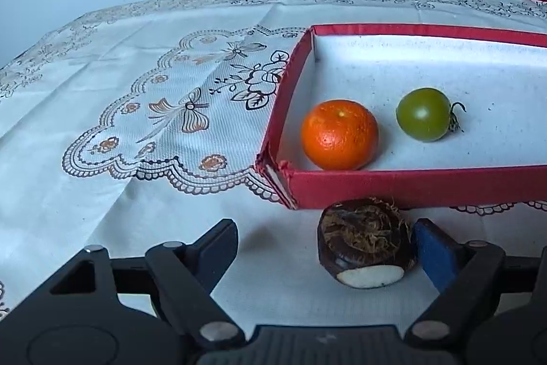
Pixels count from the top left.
Input: Suppose the picture is spun 180°: on which side of the green tomato at x=424, y=112 does the orange fruit at x=339, y=132 land, left or right?
[A] left [B] right
Output: B
Input: Suppose a toy car drives from the red-rimmed tray at x=521, y=145 straight to the photo's right side. Does it have to cross the middle of the photo?
[A] yes [B] no
Output: B
Input: After the wrist spins the camera half a turn around its viewing axis, where would the green tomato at x=424, y=112 be relative to the orange fruit at x=339, y=132: left or right?
[A] left [B] right
Output: A
